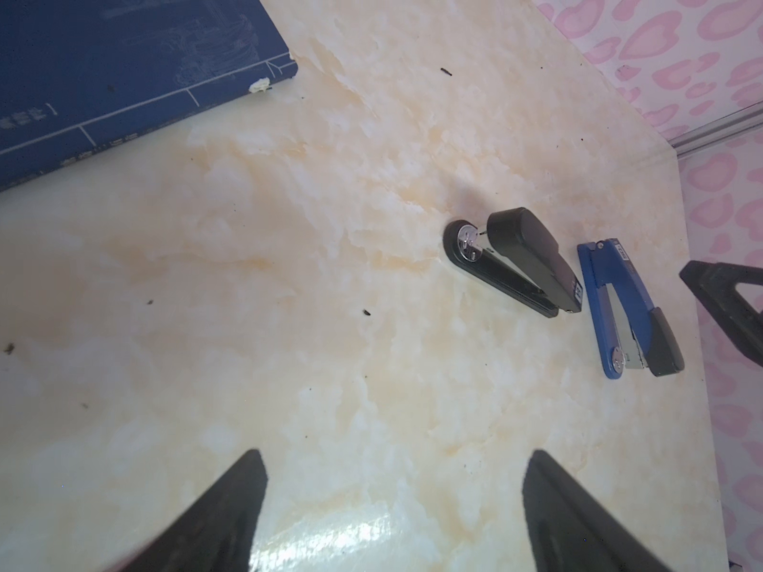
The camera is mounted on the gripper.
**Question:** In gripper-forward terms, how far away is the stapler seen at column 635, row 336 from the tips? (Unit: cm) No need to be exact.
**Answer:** 23

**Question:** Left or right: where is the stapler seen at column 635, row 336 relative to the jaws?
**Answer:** right

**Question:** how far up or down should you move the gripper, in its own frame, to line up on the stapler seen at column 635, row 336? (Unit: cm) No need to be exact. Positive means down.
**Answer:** 12

